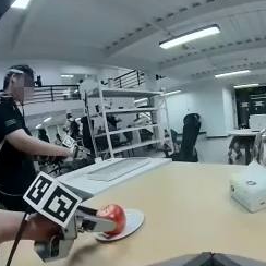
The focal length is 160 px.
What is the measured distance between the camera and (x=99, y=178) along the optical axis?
1015mm

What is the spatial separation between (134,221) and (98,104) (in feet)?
11.714

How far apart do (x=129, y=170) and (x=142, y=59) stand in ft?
14.276

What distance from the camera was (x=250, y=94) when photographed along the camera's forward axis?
14.267 ft

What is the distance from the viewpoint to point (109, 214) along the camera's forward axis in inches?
16.07

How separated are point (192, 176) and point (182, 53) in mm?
4465

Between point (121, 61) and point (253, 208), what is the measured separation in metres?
4.611

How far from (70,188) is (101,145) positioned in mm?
2865

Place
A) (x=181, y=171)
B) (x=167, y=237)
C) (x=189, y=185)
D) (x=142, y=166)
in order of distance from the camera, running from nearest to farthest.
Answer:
(x=167, y=237) < (x=189, y=185) < (x=181, y=171) < (x=142, y=166)

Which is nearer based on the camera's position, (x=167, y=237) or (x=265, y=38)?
(x=167, y=237)

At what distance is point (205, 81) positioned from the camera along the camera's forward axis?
5128 millimetres

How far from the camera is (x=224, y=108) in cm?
471.2

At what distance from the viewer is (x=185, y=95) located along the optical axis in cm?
571.4

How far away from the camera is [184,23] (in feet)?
9.407

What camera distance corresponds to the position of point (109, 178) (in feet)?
3.178

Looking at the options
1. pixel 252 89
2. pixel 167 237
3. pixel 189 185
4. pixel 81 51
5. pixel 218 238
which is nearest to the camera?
pixel 218 238

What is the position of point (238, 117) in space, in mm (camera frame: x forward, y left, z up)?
(4631, -3229, 660)

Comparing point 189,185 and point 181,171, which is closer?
point 189,185

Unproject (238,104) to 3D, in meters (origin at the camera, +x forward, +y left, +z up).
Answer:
(4.619, -3.188, 1.089)

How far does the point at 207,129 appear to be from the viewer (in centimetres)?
521.0

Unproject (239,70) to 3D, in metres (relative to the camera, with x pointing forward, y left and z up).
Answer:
(4.489, -3.067, 2.174)

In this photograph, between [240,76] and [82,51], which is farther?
[240,76]

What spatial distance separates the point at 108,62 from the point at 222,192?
429.2 centimetres
